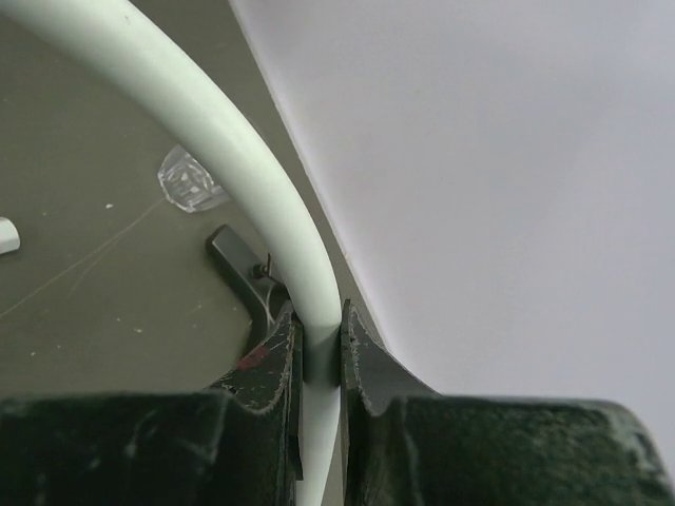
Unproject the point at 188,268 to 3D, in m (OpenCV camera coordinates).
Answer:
(-0.148, 0.012, 0.410)

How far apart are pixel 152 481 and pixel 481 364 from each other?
2.105 feet

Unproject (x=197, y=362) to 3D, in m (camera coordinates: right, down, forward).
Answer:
(-0.131, 0.099, 0.387)

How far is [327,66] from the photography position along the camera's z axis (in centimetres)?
58.5

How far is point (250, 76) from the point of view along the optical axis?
1.887 feet

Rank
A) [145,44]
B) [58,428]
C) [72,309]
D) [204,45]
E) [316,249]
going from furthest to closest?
[204,45]
[72,309]
[316,249]
[145,44]
[58,428]

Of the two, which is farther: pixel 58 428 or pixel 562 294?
pixel 562 294

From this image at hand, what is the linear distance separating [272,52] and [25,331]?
1.644ft

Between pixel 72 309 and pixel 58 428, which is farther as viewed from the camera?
pixel 72 309

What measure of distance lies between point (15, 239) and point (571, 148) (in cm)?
54.2

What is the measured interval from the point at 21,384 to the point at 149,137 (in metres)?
0.251

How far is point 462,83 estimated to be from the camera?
1.666 ft

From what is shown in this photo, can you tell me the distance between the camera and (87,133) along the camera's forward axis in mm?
368

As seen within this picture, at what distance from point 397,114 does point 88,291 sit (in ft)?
1.393

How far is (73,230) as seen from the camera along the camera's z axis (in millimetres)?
335

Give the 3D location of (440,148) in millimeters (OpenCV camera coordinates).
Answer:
(136, -143, 545)

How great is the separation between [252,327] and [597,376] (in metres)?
0.451

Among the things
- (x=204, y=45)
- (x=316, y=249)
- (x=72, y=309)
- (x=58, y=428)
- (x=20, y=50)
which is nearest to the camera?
(x=58, y=428)

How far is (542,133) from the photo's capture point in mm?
483

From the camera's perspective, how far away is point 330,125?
2.002 ft

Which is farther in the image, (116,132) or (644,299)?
(644,299)

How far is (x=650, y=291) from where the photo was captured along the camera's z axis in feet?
1.571

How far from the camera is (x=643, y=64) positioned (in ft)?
1.372
